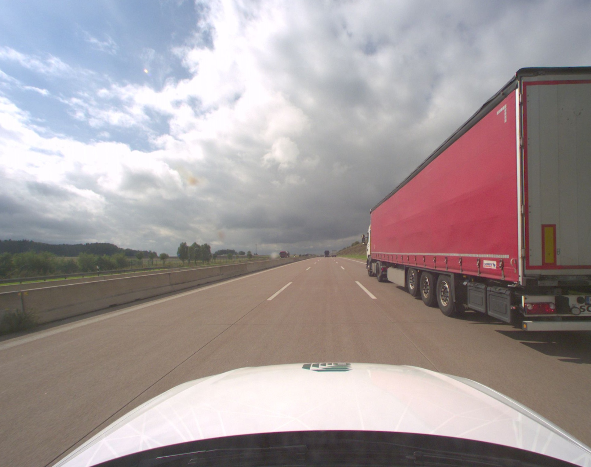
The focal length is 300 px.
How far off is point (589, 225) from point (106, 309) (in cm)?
1067

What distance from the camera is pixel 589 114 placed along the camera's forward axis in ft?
9.66

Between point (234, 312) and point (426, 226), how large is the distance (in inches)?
221

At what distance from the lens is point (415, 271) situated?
8880 mm

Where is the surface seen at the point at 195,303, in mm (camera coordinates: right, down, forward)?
(-3089, 2201, 9585)

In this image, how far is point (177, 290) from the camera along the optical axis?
1327cm

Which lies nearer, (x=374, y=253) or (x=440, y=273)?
(x=440, y=273)

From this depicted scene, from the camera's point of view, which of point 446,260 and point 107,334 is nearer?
point 107,334

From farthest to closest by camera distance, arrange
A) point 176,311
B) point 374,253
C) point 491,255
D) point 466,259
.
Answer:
point 374,253 > point 176,311 > point 466,259 > point 491,255

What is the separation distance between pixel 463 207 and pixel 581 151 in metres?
2.70

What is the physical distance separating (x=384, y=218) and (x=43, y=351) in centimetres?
1192

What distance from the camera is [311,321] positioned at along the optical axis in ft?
21.4

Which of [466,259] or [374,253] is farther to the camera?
[374,253]

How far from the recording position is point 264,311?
7.86 metres

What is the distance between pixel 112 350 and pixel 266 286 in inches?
370

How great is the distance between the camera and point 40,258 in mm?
75751

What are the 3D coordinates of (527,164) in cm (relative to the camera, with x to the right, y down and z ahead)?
(314, -92, 378)

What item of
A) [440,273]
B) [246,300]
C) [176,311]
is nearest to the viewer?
[440,273]

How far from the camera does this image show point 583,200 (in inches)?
114

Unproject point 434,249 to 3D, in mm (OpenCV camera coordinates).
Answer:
(3540, 396, 7198)

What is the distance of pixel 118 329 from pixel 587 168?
8.15m

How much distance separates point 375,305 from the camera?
815 cm

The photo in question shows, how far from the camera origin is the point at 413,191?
904cm
